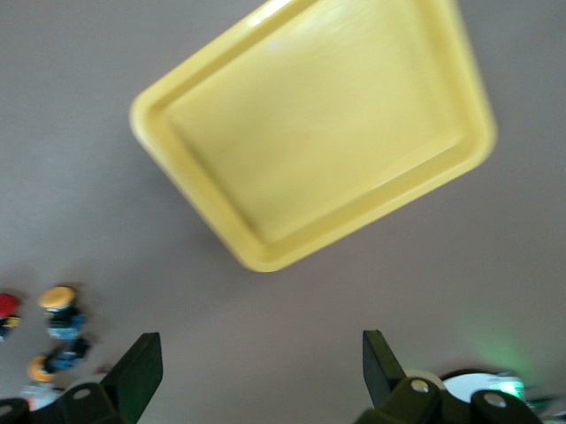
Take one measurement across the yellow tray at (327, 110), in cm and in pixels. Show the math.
True span ≈ 33.6 cm
Edges: (178, 186), (464, 35)
Span in the image = √((464 - 178)² + (186 - 35)²) = 323 px
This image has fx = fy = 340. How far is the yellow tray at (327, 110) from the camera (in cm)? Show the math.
Distance from the camera = focal length × true span / span in the image = 340 × 33.6 / 323 = 35.4 cm
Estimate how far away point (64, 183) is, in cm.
41.8
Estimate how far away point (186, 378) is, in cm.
59.5
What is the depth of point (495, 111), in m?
0.386
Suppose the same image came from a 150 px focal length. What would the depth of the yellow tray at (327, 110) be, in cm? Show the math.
Distance from the camera = focal length × true span / span in the image = 150 × 33.6 / 323 = 15.6 cm
